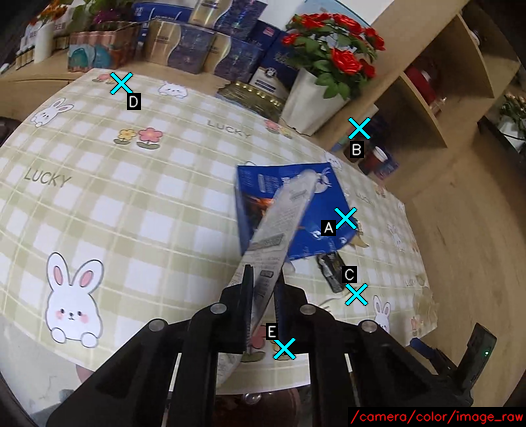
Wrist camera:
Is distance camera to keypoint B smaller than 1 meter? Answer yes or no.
yes

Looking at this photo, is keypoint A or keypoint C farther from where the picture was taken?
keypoint C

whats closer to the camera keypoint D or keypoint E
keypoint E

